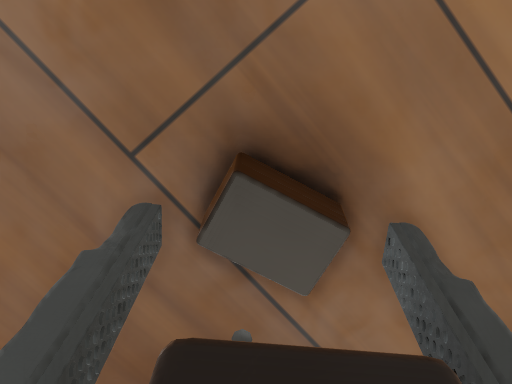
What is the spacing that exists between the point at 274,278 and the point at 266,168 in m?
0.04

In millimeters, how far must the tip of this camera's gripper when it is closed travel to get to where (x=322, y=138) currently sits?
47

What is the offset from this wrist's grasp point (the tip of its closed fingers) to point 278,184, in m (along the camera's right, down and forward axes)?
(0.002, -0.018, 0.008)

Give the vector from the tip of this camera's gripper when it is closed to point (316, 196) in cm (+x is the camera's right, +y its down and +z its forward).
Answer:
(1.8, -1.3, 2.0)

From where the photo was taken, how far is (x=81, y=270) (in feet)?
0.39

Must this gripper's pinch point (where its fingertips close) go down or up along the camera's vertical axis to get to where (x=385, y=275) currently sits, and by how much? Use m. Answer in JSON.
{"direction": "down", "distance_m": 0.023}

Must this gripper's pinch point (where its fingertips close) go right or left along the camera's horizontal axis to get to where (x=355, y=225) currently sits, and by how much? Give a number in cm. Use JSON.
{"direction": "right", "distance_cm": 3.7}

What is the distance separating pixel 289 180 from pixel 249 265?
0.125 ft

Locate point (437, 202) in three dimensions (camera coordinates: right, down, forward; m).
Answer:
(0.077, 0.004, 0.197)

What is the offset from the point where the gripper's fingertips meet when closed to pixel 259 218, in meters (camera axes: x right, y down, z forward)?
(-0.005, -0.005, 0.004)

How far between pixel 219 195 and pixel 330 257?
48 millimetres

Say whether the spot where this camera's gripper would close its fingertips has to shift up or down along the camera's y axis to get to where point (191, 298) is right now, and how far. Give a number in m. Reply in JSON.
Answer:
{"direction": "down", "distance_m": 0.035}

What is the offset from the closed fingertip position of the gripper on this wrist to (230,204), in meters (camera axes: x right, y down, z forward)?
(-0.016, -0.011, 0.002)

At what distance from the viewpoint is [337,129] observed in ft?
0.61

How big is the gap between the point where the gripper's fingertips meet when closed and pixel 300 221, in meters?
0.01

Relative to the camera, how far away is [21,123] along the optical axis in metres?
0.19

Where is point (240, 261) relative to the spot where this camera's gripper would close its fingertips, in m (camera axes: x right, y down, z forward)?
(-0.012, 0.012, 0.010)

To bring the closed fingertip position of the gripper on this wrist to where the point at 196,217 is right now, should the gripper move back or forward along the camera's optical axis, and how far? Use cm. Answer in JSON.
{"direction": "forward", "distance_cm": 3.5}

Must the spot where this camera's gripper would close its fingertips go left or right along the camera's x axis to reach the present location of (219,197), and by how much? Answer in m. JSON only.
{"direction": "left", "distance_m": 0.020}

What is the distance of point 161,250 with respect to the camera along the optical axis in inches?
8.22
